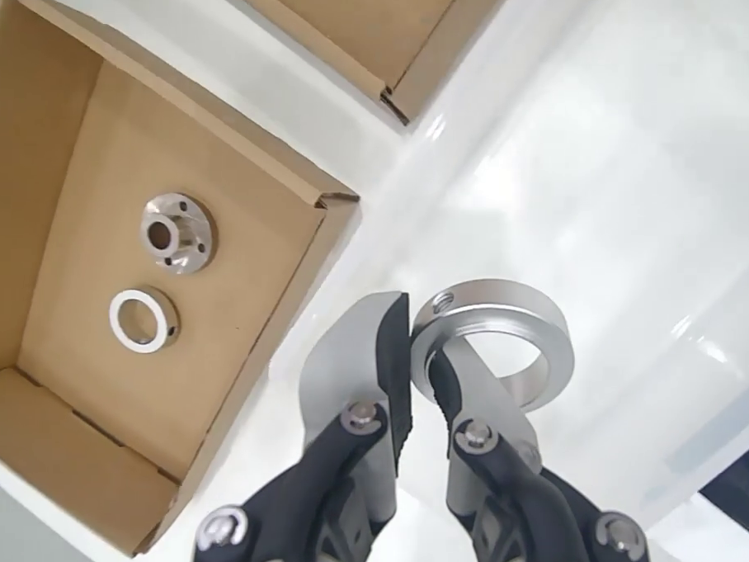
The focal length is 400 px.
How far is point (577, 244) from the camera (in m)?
0.246
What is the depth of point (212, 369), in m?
0.310
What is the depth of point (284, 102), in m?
0.246
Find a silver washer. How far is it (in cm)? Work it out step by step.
Location: (178, 232)
Endpoints: (150, 199), (205, 265)
Apparent size = sqrt((205 - 150)^2 + (265 - 199)^2) = 86 px
Physical size ≈ 5.9 cm
Depth = focal length * physical size / apparent size = 400 * 5.9 / 86 = 27.4 cm
